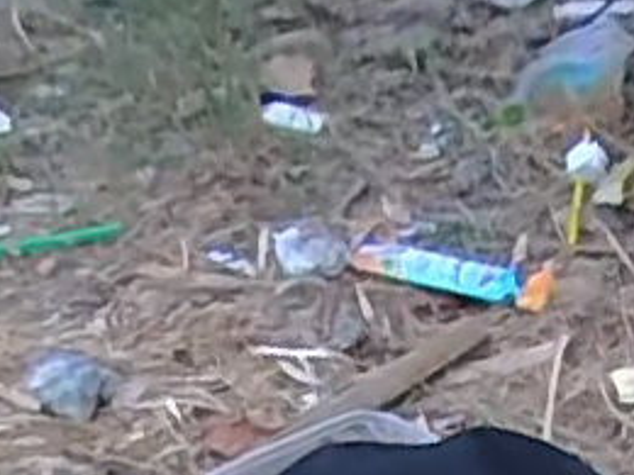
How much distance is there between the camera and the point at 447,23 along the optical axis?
1360 millimetres

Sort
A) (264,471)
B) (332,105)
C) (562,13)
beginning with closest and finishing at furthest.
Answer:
1. (264,471)
2. (332,105)
3. (562,13)

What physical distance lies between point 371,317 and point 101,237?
243mm

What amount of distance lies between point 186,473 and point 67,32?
0.823m

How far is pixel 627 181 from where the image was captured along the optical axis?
3.310 feet

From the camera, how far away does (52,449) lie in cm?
78.0

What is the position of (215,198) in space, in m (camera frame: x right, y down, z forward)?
(-0.076, -0.029, 1.057)

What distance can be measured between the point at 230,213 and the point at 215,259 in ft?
0.224

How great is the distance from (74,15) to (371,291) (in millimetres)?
712

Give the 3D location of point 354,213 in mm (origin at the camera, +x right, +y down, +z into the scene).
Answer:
(28, -18, 1021)

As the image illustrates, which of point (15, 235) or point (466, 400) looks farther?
point (15, 235)

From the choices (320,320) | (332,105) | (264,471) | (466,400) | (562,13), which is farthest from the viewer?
(562,13)

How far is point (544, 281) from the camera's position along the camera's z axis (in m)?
0.900

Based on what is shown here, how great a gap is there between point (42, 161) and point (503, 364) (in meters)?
0.506

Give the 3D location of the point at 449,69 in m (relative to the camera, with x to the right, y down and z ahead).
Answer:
(0.123, -0.156, 1.274)

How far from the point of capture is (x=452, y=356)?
837 mm

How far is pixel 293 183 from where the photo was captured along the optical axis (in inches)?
42.11

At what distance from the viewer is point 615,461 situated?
0.732 meters

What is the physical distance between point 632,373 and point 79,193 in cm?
47.7

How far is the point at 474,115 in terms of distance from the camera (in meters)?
1.164

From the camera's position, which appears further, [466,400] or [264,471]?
[466,400]

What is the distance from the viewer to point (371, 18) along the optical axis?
1.411 m

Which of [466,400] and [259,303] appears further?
[259,303]
